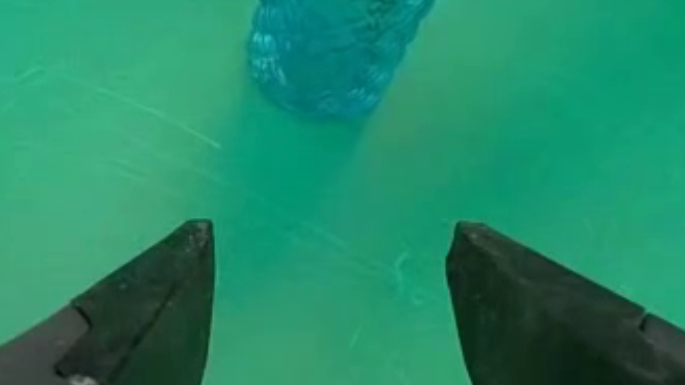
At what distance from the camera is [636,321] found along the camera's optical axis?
0.077 meters

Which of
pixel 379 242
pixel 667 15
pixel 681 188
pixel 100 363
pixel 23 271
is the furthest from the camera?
pixel 667 15

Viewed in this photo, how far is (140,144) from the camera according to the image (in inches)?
8.31

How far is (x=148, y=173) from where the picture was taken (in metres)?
0.208

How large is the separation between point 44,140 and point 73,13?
0.173ft

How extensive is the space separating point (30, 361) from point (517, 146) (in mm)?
220

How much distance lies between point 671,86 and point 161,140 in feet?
0.694

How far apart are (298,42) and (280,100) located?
0.032 metres

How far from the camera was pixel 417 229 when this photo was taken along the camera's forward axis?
228 millimetres

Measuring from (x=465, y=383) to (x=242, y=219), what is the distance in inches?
5.02

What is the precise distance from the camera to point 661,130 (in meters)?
0.281

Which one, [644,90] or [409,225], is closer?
[409,225]

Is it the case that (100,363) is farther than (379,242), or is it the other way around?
(379,242)

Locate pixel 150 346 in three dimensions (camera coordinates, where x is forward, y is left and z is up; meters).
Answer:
(0.070, 0.020, -0.016)

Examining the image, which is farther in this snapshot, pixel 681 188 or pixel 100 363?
pixel 681 188

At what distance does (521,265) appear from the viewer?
0.091m

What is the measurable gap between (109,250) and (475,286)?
5.27 inches

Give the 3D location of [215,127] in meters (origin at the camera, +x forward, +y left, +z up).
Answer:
(0.222, 0.043, 0.022)

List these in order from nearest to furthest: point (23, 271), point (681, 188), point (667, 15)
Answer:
point (23, 271)
point (681, 188)
point (667, 15)

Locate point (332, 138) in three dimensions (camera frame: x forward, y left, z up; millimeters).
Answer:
(234, 4, 19)

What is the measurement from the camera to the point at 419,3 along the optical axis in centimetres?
19.2

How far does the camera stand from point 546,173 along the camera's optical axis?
10.02 inches

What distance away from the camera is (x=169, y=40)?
0.232 meters
